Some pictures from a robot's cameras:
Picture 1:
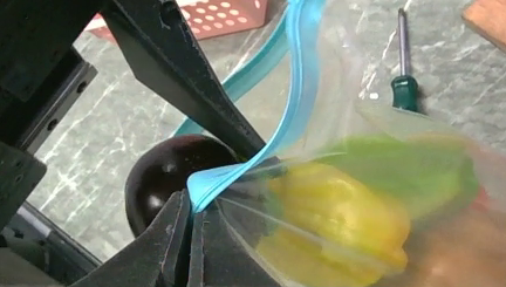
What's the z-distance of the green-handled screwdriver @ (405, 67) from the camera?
Approximately 42.7 centimetres
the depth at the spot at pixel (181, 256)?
Approximately 9.9 centimetres
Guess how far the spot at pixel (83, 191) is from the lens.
Approximately 58.1 centimetres
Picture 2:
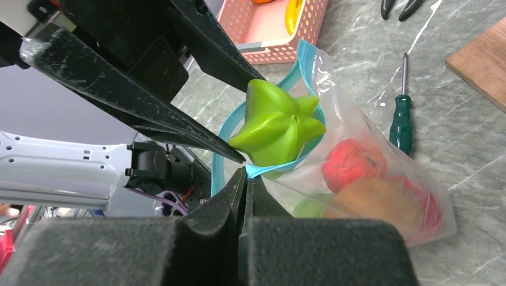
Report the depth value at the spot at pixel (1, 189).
Approximately 56.7 centimetres
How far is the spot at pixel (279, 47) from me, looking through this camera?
Approximately 44.2 centimetres
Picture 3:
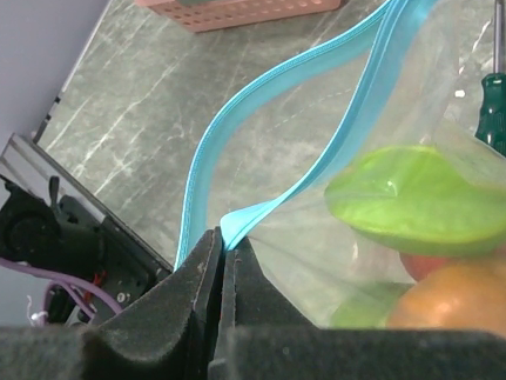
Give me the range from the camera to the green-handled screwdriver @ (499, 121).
Approximately 35.0 centimetres
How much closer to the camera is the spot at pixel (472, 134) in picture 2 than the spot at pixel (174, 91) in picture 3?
27.5 centimetres
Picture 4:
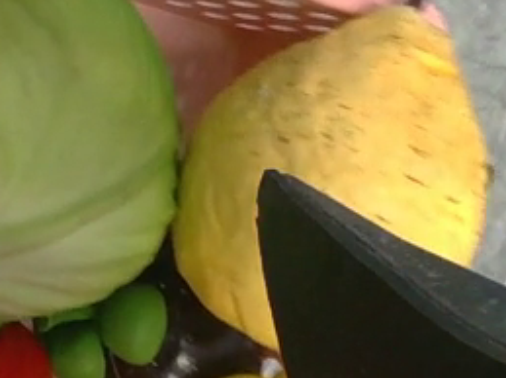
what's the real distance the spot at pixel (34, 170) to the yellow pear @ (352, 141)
Approximately 7.0 centimetres
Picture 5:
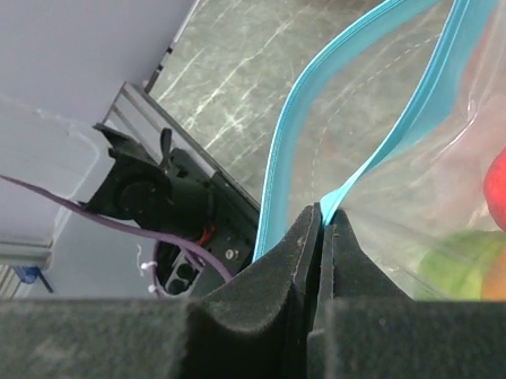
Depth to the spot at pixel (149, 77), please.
Approximately 79.0 centimetres
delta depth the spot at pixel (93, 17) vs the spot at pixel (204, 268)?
Approximately 15.1 centimetres
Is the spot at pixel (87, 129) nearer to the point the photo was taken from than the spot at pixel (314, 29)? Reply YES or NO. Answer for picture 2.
NO
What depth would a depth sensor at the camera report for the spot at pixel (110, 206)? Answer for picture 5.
Approximately 47.7 centimetres
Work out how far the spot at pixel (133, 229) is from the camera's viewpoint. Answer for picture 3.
Approximately 55.9 centimetres
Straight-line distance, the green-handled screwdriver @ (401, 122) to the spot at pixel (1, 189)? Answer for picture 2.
Approximately 80.1 centimetres
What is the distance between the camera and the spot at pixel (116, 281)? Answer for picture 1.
Approximately 8.1 centimetres
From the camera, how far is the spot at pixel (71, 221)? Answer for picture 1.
Approximately 57.5 centimetres
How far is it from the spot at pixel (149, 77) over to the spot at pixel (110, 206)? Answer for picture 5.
Approximately 36.8 centimetres
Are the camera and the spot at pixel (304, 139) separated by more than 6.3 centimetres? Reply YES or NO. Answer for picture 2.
YES
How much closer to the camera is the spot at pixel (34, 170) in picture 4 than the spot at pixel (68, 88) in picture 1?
3.1 centimetres
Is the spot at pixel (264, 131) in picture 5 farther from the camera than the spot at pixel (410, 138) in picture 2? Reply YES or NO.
YES
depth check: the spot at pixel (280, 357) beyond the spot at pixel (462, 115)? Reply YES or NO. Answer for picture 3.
NO
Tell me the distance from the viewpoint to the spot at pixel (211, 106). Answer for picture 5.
Approximately 62.4 centimetres
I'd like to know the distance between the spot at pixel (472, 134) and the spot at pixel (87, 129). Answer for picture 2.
Approximately 79.5 centimetres
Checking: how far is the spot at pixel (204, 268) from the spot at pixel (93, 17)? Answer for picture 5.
Approximately 39.2 centimetres
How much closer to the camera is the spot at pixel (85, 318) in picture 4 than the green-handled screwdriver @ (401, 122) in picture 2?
9.8 centimetres
